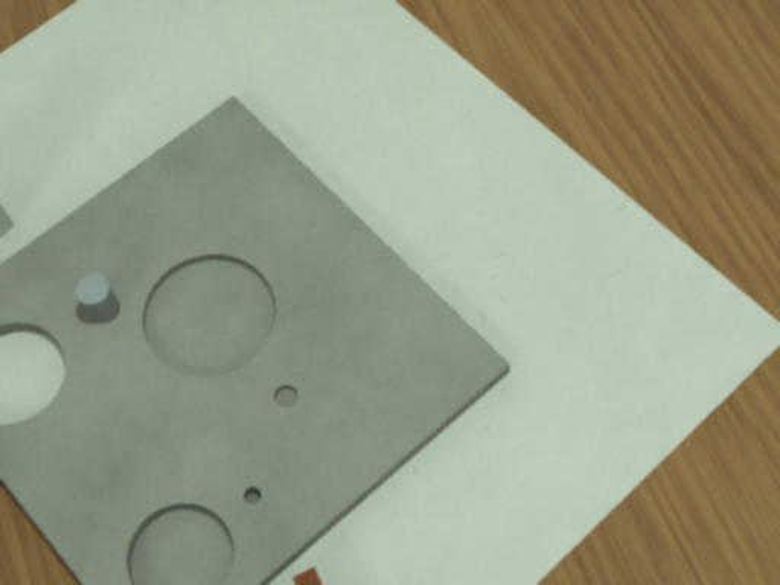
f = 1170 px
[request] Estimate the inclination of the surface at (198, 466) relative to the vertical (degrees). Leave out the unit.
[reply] 90
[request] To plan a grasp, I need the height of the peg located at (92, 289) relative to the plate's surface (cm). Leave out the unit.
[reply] 2
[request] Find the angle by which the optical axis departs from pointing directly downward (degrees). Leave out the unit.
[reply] 26
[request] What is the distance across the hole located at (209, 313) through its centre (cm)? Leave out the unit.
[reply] 5
